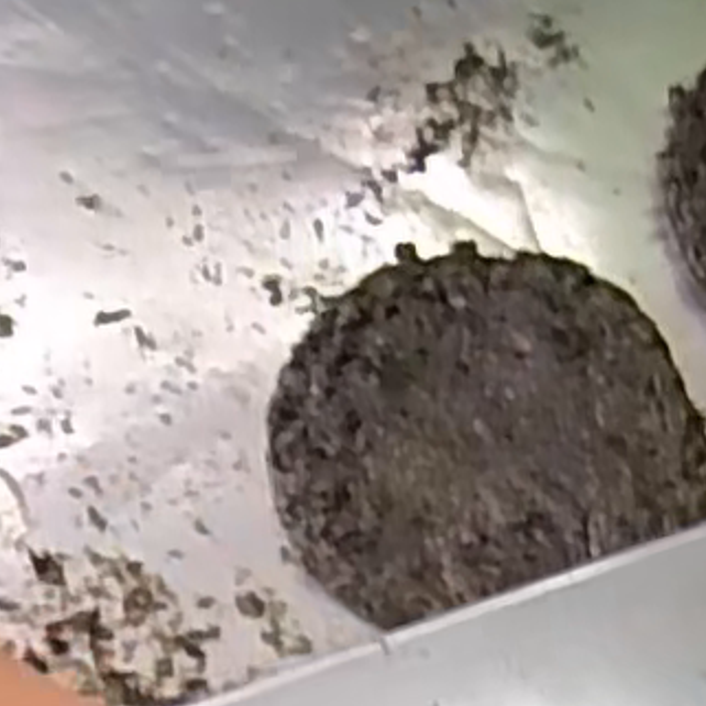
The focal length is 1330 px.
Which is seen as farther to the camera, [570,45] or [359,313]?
[570,45]

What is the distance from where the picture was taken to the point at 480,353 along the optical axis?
2.096ft

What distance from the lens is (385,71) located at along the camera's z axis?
751 mm

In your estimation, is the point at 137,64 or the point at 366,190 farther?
the point at 137,64

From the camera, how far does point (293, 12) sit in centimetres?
78.6

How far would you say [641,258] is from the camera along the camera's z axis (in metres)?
0.695

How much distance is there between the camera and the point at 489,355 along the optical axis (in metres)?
0.638

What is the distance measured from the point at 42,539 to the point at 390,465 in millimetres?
162

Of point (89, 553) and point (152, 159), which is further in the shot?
point (152, 159)

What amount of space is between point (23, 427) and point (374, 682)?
0.317 m

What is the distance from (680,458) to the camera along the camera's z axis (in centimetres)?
61.2

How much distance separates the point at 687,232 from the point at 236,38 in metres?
0.288

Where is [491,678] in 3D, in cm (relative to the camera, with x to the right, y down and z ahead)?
(4.1, 9.7, 39.0)

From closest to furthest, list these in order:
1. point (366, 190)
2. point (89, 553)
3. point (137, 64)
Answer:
point (89, 553), point (366, 190), point (137, 64)

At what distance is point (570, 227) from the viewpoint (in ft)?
2.313

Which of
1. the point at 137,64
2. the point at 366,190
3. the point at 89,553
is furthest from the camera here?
the point at 137,64

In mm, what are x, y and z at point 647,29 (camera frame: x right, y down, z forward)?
(166, -182, 757)

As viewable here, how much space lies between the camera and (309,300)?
68.1cm

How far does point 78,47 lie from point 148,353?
21.8 centimetres

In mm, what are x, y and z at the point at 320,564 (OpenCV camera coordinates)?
(-15, 94, 595)

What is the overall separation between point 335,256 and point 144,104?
0.158m

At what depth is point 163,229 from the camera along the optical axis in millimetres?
708

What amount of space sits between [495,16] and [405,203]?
0.443 feet
